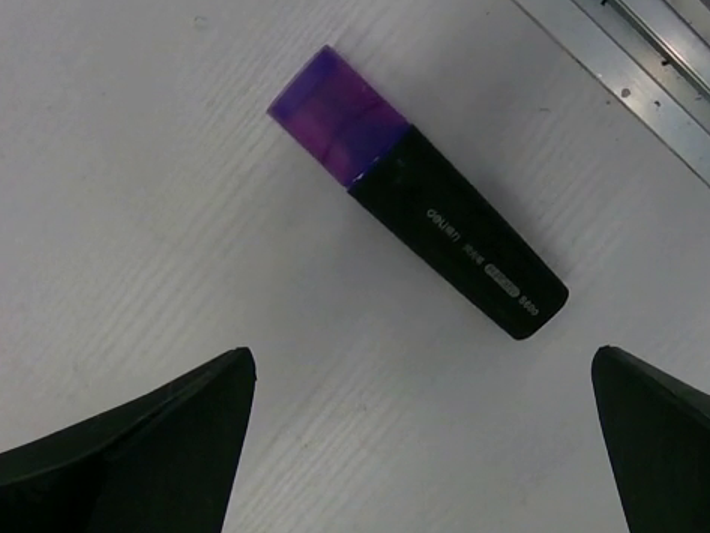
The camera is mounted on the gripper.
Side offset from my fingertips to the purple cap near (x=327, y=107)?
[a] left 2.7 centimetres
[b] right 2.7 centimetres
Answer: a
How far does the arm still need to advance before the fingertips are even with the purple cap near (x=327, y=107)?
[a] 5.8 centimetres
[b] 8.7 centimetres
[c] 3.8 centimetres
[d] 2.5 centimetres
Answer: a
